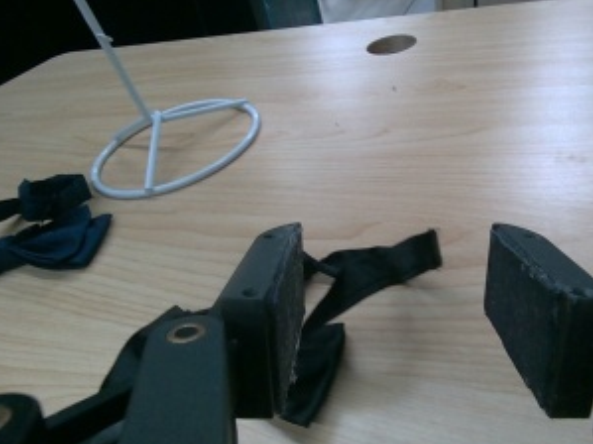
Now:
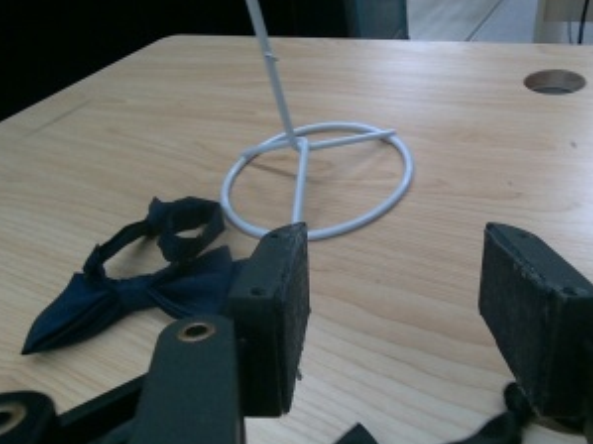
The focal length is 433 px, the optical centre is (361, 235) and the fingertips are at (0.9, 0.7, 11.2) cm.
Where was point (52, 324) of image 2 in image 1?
out of view
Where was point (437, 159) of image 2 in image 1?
[281, 116]
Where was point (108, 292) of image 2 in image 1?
out of view
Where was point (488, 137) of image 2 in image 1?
[327, 94]
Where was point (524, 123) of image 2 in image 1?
[359, 79]
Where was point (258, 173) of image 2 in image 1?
[129, 151]
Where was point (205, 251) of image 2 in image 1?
[66, 212]
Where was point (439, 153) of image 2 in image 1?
[284, 112]
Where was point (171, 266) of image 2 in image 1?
[32, 226]
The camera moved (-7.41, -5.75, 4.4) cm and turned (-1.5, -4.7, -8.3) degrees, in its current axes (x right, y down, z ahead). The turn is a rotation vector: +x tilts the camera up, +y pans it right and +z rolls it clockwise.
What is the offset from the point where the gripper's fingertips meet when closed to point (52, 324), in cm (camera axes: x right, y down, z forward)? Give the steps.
Same point in image 1: out of view, so can't triangulate
Depth ≈ 21.9 cm
Right of the camera ≈ -15.8 cm
Down from the camera ≈ 4.5 cm
From the fingertips = (right, down, depth) − fingertips = (-15.8, 4.5, 21.9) − (0.9, 0.7, 11.2) = (-16.7, 3.8, 10.7) cm
Between the fingers? no
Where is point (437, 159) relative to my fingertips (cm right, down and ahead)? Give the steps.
Same point in image 1: (281, 116)
Lens distortion: small
Without the rotation = (281, 116) rotated by (1.5, 4.7, 8.3) degrees = (335, 97)
Parallax in x = 335 − 437 = -102 px
Pixels from centre = 335 − 361 = -26 px
Depth = (focal length × move right − pixels from centre × move ahead) / parallax = (433 × (-7.41) − (-26) × 4.4) / (-102) = (-3208.53 − (-114.4)) / (-102) = -3094.13 / (-102) = 30.3 cm
Right of the camera = (x − centre x) × depth / focal length = (437 − 361) × 30.3 / 433 = 5.3 cm
Down from the camera = (y − centre y) × depth / focal length = (159 − 235) × 30.3 / 433 = -5.3 cm
From the fingertips = (right, down, depth) − fingertips = (5.3, -5.3, 30.3) − (0.9, 0.7, 11.2) = (4.4, -6.0, 19.1) cm
Between the fingers? no
